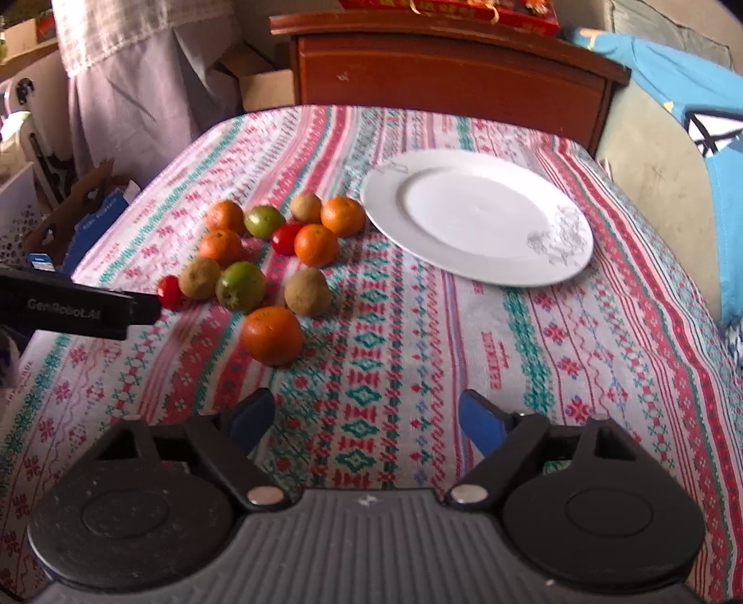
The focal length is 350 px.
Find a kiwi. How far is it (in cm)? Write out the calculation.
Pixel: (308, 296)
Opposite edges: (297, 271), (315, 316)
Apparent span = sqrt((315 - 297)**2 + (316 - 271)**2) = 48 px
Real span ~ 2.8 cm
Distance = focal length * real span / apparent span = 350 * 2.8 / 48 = 20.4 cm
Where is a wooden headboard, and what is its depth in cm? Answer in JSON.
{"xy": [398, 59], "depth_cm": 36.1}
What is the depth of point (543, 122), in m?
0.392
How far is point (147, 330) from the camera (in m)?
0.195
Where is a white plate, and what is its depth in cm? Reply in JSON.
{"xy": [478, 217], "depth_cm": 27.5}
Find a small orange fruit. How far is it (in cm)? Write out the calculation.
Pixel: (272, 332)
Opposite edges: (242, 336), (303, 336)
Apparent span = 303 - 242 = 61 px
Real span ~ 3.2 cm
Distance = focal length * real span / apparent span = 350 * 3.2 / 61 = 18.4 cm
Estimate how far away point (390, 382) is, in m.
0.174
